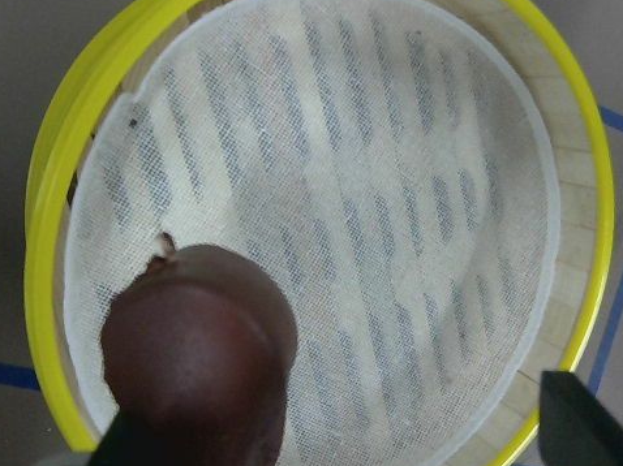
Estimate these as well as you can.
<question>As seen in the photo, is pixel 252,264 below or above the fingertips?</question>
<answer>above</answer>
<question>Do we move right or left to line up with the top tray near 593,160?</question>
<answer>right</answer>
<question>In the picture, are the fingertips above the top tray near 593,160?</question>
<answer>no</answer>
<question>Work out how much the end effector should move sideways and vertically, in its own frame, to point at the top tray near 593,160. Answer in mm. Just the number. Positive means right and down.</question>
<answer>(105, -52)</answer>
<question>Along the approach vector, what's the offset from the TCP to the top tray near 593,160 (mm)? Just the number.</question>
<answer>88</answer>
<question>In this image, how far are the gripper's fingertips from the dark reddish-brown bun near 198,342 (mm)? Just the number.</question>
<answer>61</answer>
